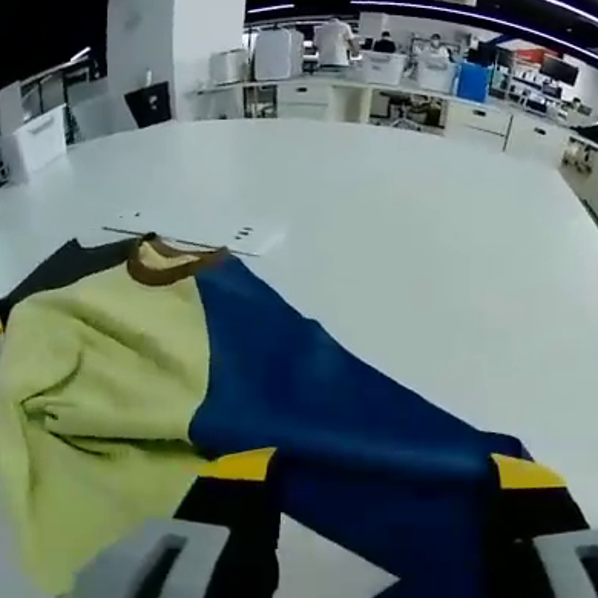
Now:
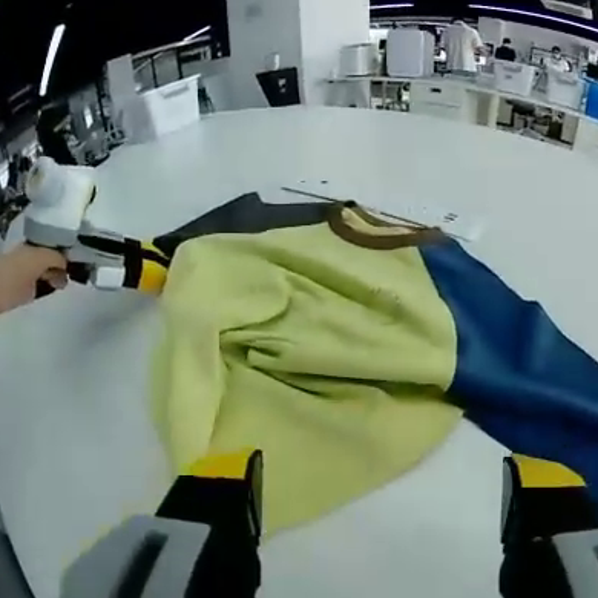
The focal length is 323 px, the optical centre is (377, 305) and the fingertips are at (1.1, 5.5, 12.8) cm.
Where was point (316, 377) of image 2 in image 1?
[93, 439]
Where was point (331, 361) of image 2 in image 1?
[97, 421]
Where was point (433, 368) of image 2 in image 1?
[179, 420]
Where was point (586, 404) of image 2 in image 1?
[362, 441]
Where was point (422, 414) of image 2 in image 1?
[172, 472]
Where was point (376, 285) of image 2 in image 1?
[143, 330]
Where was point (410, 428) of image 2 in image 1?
[161, 488]
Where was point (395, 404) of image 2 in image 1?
[151, 462]
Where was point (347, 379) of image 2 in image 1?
[113, 439]
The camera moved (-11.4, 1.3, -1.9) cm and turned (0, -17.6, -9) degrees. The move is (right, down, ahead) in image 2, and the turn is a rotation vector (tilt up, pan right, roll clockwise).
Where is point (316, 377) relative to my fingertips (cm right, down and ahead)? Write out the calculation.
Match in image 1: (93, 439)
Lens distortion: too large to triangulate
Depth by eye ≈ 21.3 cm
Right of the camera ≈ -4.2 cm
Down from the camera ≈ 5.0 cm
Offset = (right, down, depth) - fingertips = (-4.2, 5.0, 21.3) - (1.1, 5.5, 12.8) = (-5.3, -0.5, 8.5) cm
Between the fingers? no
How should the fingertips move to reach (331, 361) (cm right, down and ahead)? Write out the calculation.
Match in image 1: (97, 421)
Lens distortion: too large to triangulate
Depth by eye ≈ 21.3 cm
Right of the camera = (x - centre x) · depth / focal length = (331 - 377) · 21.3 / 323 = -3.0 cm
Down from the camera = (y - centre y) · depth / focal length = (361 - 305) · 21.3 / 323 = 3.7 cm
Offset = (right, down, depth) - fingertips = (-3.0, 3.7, 21.3) - (1.1, 5.5, 12.8) = (-4.1, -1.8, 8.5) cm
Between the fingers? no
